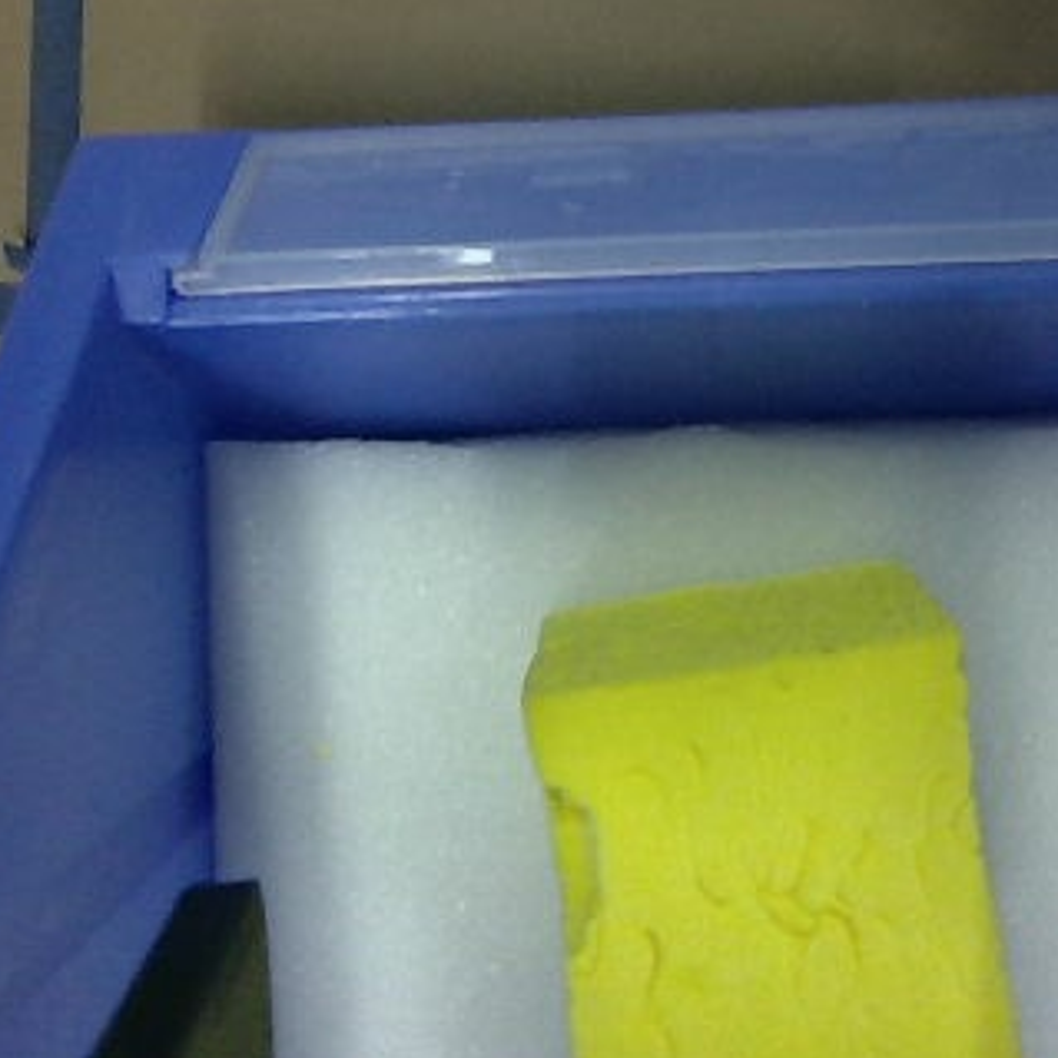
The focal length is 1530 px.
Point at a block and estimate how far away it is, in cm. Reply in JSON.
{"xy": [784, 857], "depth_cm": 19.9}
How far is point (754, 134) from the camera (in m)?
0.243
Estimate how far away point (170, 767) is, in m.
0.244
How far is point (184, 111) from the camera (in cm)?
29.6
